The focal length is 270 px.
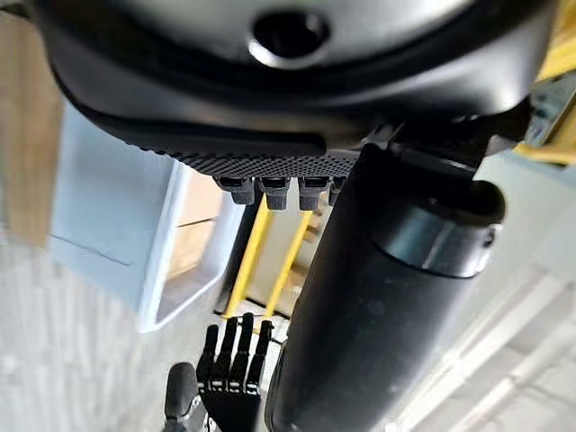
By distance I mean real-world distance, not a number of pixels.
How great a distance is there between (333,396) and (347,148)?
2.65 inches

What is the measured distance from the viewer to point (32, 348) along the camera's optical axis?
836 mm

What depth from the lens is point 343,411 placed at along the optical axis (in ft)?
0.26

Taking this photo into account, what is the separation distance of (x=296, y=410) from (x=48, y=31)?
4.13 inches

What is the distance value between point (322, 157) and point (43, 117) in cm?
73.0

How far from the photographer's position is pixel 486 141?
5.1cm

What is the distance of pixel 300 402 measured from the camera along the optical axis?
84mm

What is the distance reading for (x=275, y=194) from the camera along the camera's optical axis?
15.3cm

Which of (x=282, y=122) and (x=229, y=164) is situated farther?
(x=229, y=164)

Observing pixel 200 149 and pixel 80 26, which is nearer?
pixel 80 26

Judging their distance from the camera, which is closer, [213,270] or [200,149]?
[200,149]

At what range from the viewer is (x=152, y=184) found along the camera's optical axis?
50.7cm

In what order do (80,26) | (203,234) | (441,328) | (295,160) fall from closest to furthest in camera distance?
1. (80,26)
2. (441,328)
3. (295,160)
4. (203,234)

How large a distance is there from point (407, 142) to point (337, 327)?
44 mm

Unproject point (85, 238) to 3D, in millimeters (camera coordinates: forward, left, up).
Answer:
(581, 455, -18)

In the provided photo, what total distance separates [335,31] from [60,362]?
1.35 m

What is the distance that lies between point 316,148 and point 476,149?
3.2cm

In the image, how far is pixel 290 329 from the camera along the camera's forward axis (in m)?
0.09

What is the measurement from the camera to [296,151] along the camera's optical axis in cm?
6.5

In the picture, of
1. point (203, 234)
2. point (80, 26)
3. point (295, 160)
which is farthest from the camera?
point (203, 234)

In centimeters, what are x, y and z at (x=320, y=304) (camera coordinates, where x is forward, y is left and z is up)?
(6.9, -0.5, -1.9)

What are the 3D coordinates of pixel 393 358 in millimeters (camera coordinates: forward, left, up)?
(67, -23, -31)

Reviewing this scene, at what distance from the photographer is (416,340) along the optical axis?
0.209 ft
